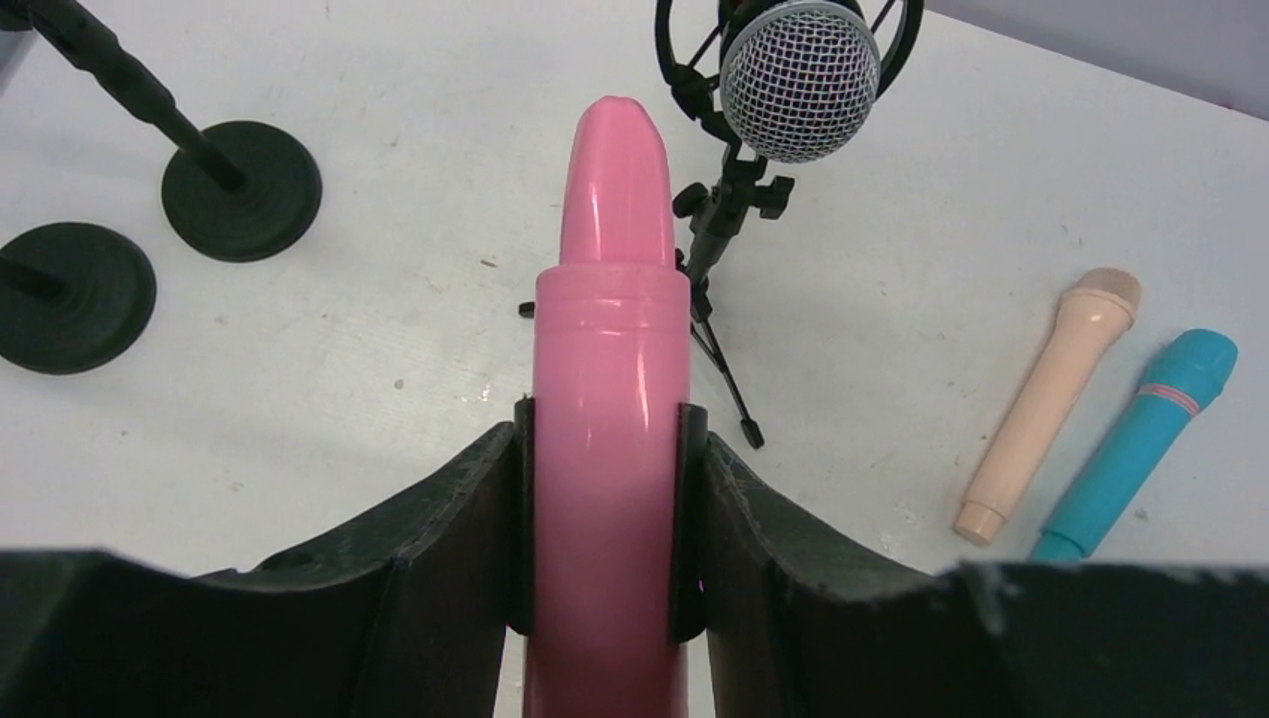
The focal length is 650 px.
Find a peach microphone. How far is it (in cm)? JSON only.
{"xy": [1103, 298], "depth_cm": 47.3}
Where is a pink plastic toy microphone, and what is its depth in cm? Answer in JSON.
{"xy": [605, 664], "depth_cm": 11.5}
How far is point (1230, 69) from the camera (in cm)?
54.9
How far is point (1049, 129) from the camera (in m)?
0.552
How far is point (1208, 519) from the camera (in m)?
0.486
